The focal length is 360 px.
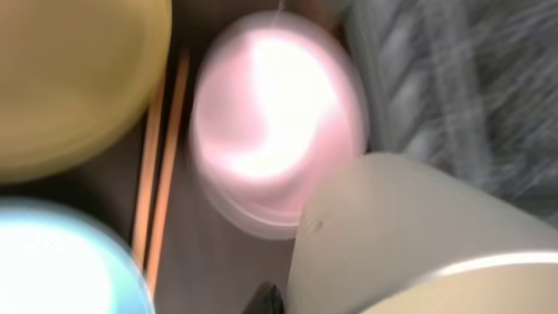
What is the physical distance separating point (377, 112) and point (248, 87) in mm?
105

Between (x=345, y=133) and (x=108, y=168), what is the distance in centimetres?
15.6

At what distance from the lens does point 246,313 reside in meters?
0.073

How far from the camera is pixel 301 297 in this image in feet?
0.246

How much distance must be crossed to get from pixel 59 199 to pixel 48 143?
0.032 meters

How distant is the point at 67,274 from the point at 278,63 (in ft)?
0.582

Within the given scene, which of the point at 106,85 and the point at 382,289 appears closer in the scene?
the point at 382,289

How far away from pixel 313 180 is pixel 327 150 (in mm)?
24

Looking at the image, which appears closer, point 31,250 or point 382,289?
point 382,289

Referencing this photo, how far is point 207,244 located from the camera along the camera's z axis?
243mm

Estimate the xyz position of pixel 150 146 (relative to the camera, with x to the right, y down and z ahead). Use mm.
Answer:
(-81, -6, 227)

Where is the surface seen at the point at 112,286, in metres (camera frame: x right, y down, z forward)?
(-0.091, 0.071, 0.195)

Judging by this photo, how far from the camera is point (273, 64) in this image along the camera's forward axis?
0.242 metres

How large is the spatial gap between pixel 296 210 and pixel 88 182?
13.3 centimetres

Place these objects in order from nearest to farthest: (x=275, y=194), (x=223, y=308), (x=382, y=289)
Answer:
(x=382, y=289) < (x=223, y=308) < (x=275, y=194)

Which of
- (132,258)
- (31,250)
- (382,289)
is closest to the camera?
(382,289)

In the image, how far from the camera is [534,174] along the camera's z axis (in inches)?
18.34

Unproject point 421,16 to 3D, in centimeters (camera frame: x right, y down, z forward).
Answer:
(9.7, -9.6, 25.1)

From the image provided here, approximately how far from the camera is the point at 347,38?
300mm

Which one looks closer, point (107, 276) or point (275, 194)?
point (107, 276)

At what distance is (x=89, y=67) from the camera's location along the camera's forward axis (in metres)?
0.218

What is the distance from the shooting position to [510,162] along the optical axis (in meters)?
0.465

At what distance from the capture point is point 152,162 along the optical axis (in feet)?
0.744
